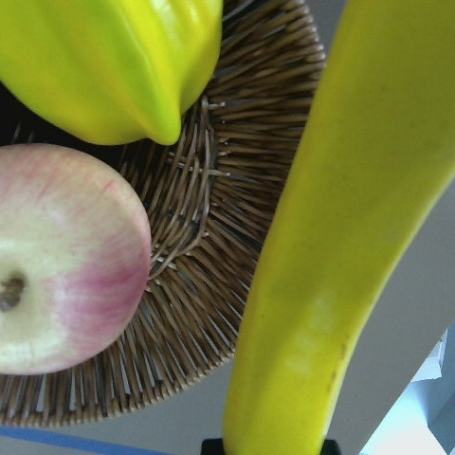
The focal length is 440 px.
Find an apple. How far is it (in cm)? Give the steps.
Pixel: (31, 256)
Edge pixels: (39, 144), (39, 373)
Span in the image = 373 − 144 = 229 px
Real span ≈ 7.6 cm
Distance from the camera = focal length × real span ÷ span in the image = 440 × 7.6 ÷ 229 = 14.6 cm
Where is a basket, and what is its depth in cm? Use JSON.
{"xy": [231, 200], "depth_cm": 20.0}
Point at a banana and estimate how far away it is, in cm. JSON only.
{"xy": [325, 237], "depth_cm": 10.7}
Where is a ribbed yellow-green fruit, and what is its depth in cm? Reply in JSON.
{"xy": [98, 57], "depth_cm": 11.6}
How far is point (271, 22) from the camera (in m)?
0.163
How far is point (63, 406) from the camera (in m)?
0.203
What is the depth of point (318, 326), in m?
0.117
